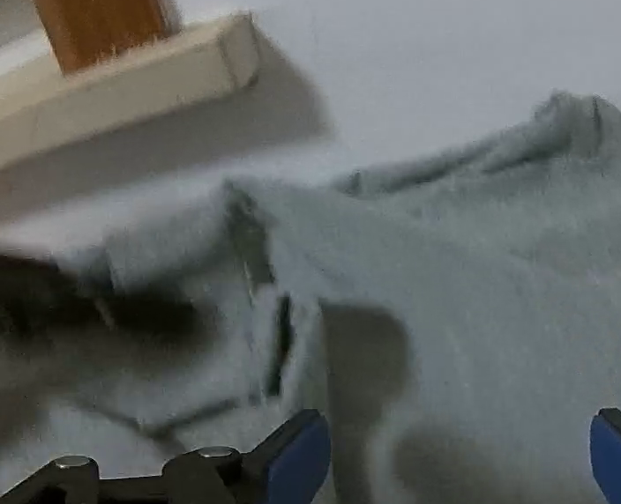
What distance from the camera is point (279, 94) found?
0.316 m

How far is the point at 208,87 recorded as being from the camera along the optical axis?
0.279 meters

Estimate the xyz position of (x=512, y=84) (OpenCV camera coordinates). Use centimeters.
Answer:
(9.2, -8.0, 28.7)

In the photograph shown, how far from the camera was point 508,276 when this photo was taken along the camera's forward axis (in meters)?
0.219

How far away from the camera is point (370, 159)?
1.074 feet

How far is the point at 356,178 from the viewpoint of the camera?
327mm

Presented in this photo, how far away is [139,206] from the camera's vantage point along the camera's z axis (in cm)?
38.2

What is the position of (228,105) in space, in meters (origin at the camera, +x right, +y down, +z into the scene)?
(-0.044, -0.074, 0.324)

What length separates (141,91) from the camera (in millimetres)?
283

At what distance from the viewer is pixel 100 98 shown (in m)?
0.287

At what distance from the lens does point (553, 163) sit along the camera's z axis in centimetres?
28.0
